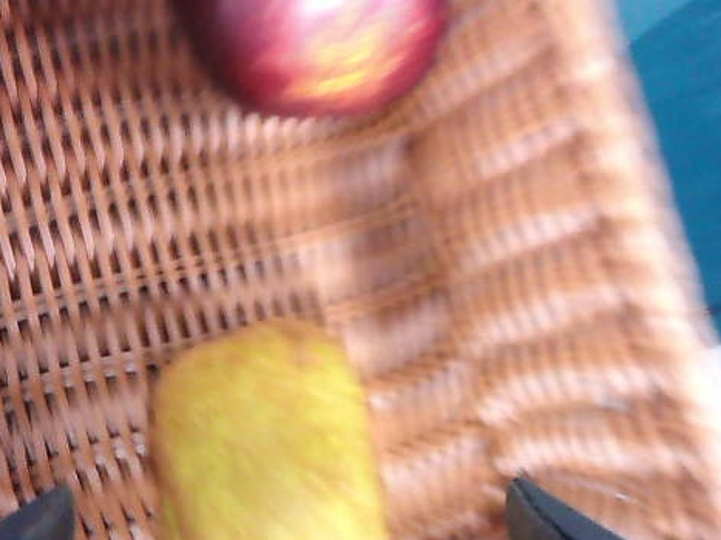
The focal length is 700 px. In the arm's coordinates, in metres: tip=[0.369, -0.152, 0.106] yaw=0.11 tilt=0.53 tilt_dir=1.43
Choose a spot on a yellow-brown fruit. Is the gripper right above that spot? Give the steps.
Yellow-brown fruit: at (269, 480)
Spot straight below the gripper: (285, 495)
Gap right in the image ≈ -0.003 m
Gap up in the image ≈ 0.002 m
Image right, in the arm's axes = (cos(yaw), sin(yaw)) = (cos(0.11), sin(0.11)) = (0.994, 0.110)
Image up, in the arm's axes = (-sin(yaw), cos(yaw)) = (-0.110, 0.994)
Move = gap right × image right + gap up × image up = -0.003 × (0.994, 0.110) + 0.002 × (-0.110, 0.994) = (-0.003, 0.002) m
Goal = tip + move = (0.369, -0.152) + (-0.003, 0.002) = (0.366, -0.150) m
Length of the move = √((-0.003)² + 0.002²) = 0.004 m
Lined up (within 0.02 m)? 0.004 < 0.02, so yes
